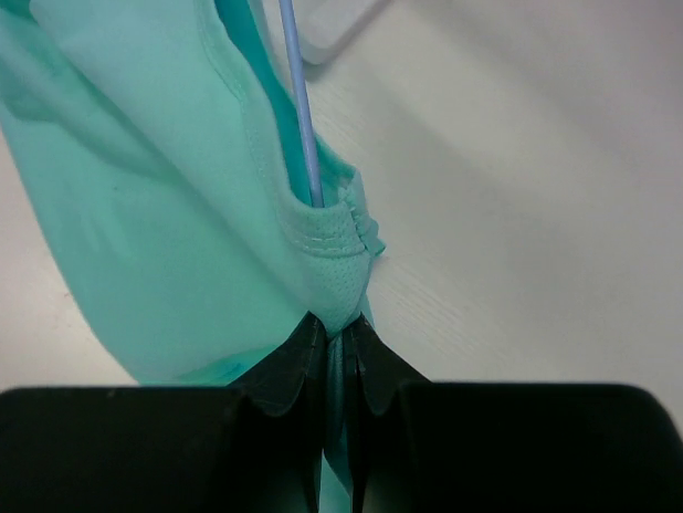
Estimate the camera's range to the spot at 423,132. About 13.8 inches.
Is the spot at 104,226 less than 5 inches out from the lens? Reply YES or NO. NO.
From the camera, how far is the spot at 475,144? About 13.9 inches.
i need the depth for the spot at 545,170 About 14.1 inches.
Which of the spot at 666,339 and the spot at 49,125 is at the front, depth-wise? The spot at 49,125.
what depth is the spot at 452,182 at About 13.9 inches.
